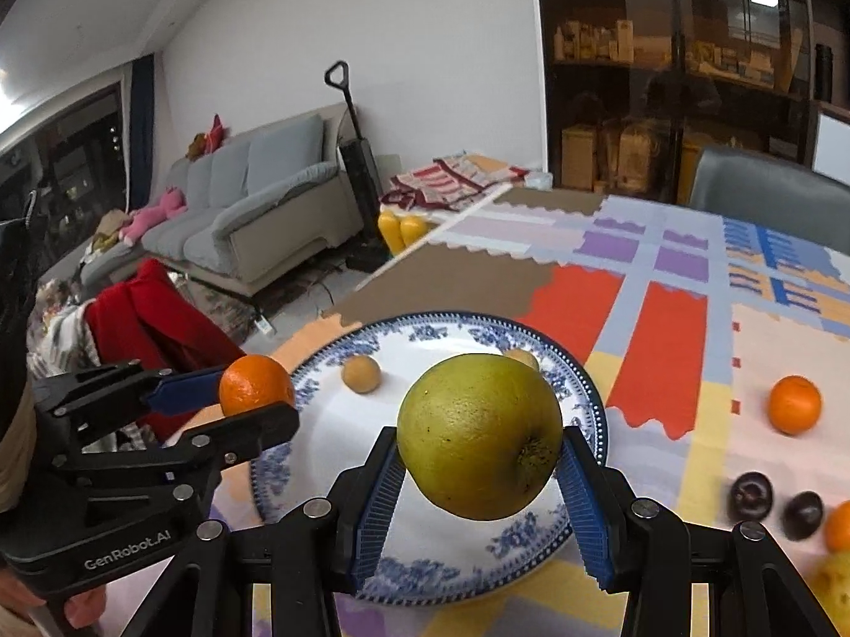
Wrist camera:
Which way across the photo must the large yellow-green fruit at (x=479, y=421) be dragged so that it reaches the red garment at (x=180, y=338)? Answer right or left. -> left
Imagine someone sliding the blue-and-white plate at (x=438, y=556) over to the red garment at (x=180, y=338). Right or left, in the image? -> left
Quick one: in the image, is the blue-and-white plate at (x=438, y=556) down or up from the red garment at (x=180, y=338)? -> down
